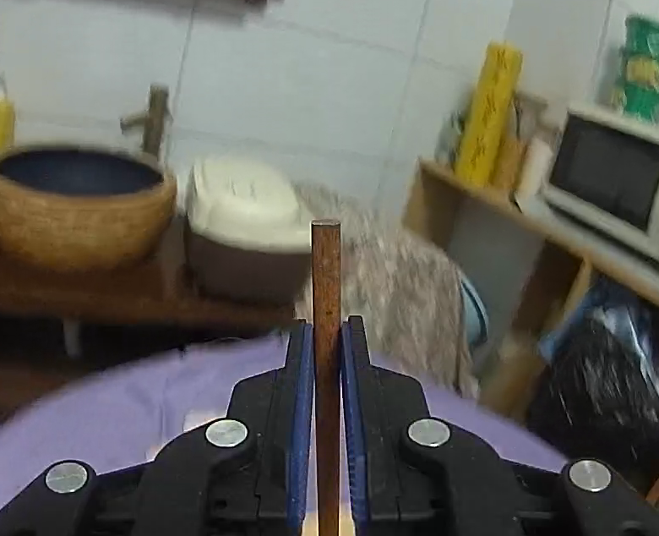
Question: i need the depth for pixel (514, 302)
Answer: Roughly 1341 mm

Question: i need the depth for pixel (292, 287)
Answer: Roughly 900 mm

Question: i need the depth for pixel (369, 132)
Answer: Roughly 1348 mm

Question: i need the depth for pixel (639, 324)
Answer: Roughly 853 mm

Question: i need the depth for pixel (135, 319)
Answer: Roughly 802 mm

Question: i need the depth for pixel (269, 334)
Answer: Roughly 897 mm

